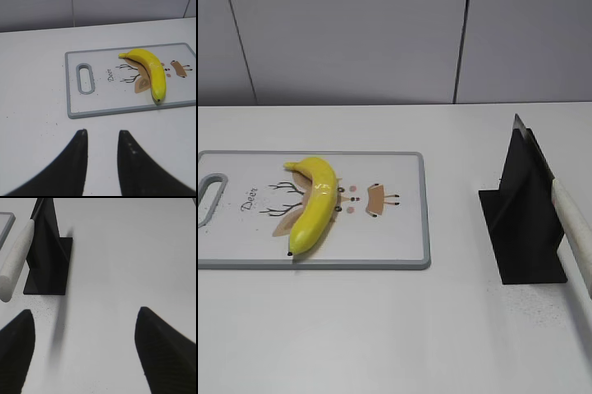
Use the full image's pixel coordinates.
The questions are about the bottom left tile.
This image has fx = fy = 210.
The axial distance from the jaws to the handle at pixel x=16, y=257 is 14.3 cm.
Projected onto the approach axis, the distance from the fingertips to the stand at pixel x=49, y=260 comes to 27.3 cm.
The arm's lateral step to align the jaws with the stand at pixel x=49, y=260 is 6.2 cm to the left.
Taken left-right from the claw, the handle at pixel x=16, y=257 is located 7.9 cm to the left.
